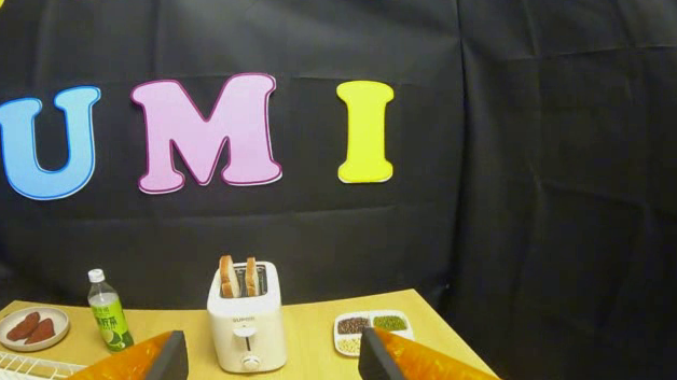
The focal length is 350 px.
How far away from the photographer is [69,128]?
65.3cm

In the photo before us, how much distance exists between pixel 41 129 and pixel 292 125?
2.112ft

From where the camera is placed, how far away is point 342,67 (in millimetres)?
870

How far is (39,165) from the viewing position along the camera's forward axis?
0.635m

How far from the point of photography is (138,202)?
73.9 cm

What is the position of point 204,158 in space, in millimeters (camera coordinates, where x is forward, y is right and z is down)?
(778, -310, -86)

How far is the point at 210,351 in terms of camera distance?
0.592 meters

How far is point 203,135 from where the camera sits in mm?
770

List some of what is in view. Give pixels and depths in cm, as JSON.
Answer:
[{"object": "toaster", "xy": [246, 318], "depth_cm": 50.1}]

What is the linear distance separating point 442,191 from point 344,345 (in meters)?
0.602

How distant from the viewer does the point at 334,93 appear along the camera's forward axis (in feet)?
2.857

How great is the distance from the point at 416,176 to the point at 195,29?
73.7 cm

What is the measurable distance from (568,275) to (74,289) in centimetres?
132.6

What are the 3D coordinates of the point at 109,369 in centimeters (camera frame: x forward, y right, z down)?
(8.6, -7.4, 7.1)

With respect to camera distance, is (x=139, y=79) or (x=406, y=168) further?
(x=406, y=168)

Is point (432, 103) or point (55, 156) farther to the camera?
point (432, 103)

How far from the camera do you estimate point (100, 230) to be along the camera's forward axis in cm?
71.4

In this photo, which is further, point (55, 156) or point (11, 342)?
point (55, 156)
